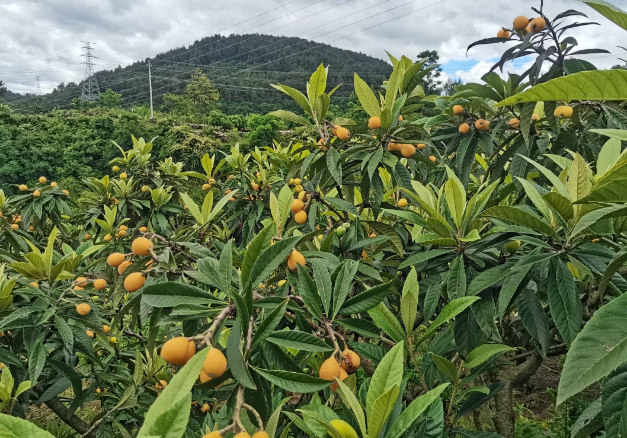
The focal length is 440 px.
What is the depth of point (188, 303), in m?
0.800
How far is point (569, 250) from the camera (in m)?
0.948
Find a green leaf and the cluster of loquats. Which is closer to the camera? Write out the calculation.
Green leaf: at (563, 300), depth: about 91.9 cm
Cluster of loquats: at (339, 366), depth: about 76.9 cm
Compare the depths: 76.9 < 91.9
Answer: cluster of loquats
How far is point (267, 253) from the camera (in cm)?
84.4
